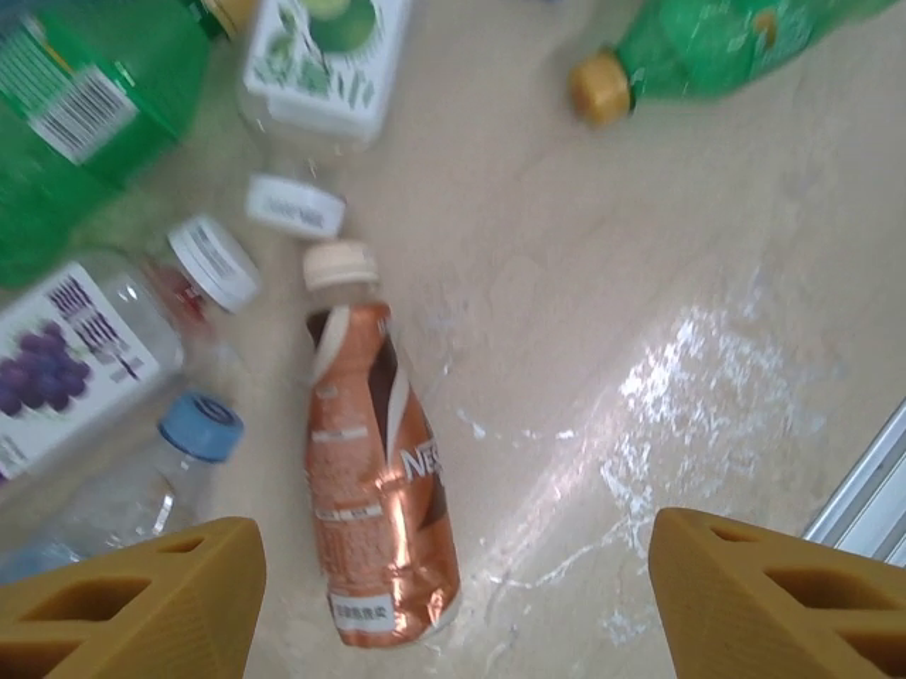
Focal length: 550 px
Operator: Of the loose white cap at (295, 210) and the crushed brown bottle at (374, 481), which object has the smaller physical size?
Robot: the loose white cap
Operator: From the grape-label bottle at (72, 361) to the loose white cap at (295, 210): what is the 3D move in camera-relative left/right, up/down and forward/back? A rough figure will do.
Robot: 0.09 metres right; 0.06 metres up; 0.00 metres forward
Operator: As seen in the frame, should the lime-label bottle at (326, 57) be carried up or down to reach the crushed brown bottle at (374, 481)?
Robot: down
